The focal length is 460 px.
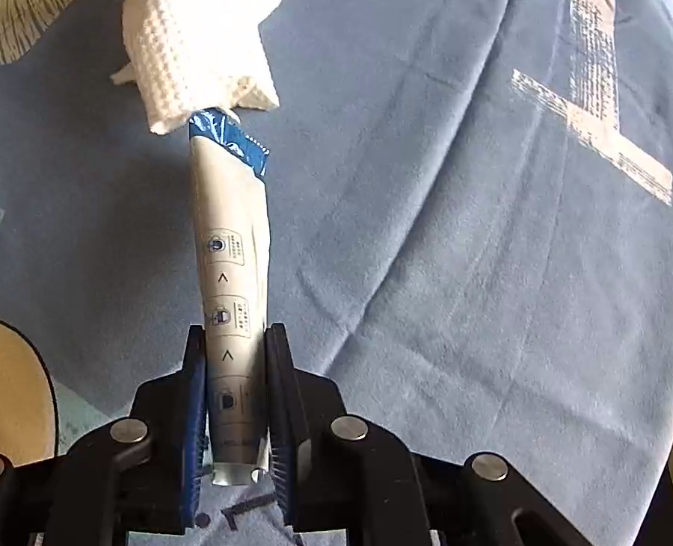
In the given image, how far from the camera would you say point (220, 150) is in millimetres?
122

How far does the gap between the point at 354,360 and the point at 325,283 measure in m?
0.031

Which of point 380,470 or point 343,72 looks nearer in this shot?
point 380,470

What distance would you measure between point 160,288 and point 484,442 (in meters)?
0.136

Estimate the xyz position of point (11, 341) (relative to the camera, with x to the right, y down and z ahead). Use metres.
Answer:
(-0.123, 0.030, 0.145)

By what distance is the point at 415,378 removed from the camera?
6.47 inches

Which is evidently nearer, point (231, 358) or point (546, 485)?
point (231, 358)

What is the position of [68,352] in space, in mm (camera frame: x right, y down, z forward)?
(-97, 32, 148)

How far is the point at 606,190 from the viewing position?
0.689 feet

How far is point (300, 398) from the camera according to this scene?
0.303ft

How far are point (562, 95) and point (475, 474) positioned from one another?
23.3cm

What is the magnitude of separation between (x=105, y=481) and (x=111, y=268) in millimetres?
119

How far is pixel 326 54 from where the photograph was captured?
0.707ft

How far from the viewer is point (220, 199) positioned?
0.117 m

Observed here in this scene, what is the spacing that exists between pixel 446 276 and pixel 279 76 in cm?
12.1

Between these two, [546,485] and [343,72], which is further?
[343,72]

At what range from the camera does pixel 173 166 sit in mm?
181

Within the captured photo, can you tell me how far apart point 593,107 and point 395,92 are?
0.424 feet

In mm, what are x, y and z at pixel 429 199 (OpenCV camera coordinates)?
(40, -30, 191)

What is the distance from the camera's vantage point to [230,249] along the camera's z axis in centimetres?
11.5

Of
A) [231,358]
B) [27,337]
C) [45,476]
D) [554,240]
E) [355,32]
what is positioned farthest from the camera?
[355,32]

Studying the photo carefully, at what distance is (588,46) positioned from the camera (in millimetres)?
254

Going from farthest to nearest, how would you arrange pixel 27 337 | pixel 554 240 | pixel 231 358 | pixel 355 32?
pixel 355 32, pixel 554 240, pixel 27 337, pixel 231 358
